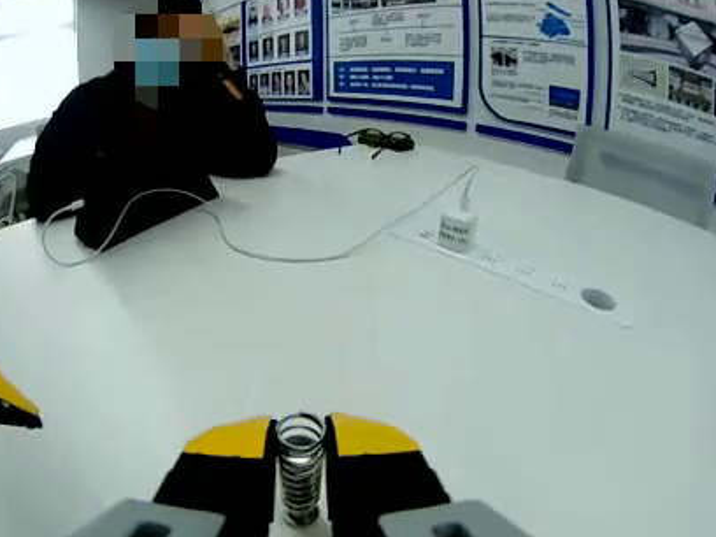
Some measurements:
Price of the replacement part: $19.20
does the spot at <62, 413> sit further than 10 in away from the lens
Reply YES or NO.
Answer:
NO
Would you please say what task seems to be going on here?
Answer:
A gripper seems to be picking up or moving a small coiled metal piece over a white table.
what is distance of the spot at <476, 353> to the camera
Use inches. Roughly is fine.
Answer:
10 in
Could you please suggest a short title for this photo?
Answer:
Gripper holding a metal spring
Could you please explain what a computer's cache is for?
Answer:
A cache keeps frequently used data close at hand so the computer can get to it more quickly.
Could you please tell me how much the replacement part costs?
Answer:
$19.20
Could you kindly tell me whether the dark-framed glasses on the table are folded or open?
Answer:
Open
Of the spot at <229, 207> and the spot at <234, 385>, which is a longer way from the camera?
Answer:
the spot at <229, 207>
